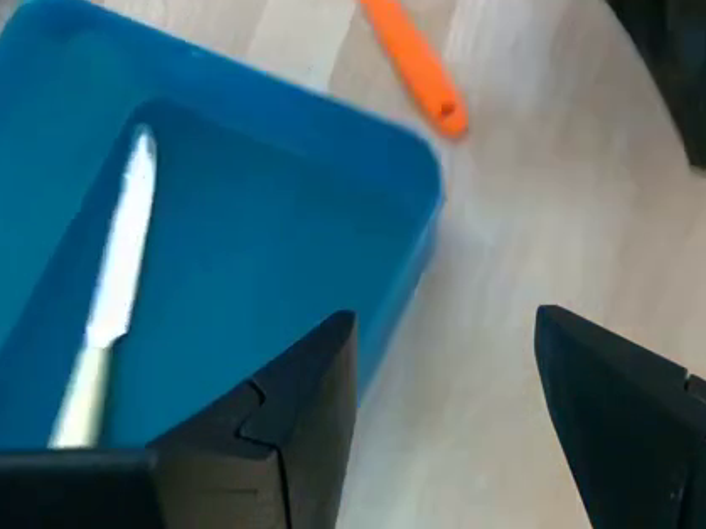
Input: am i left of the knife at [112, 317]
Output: No.
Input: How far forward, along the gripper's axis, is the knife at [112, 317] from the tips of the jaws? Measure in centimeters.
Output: 12 cm.
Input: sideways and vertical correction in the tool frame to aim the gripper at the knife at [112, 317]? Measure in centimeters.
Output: Left by 14 cm, down by 7 cm.
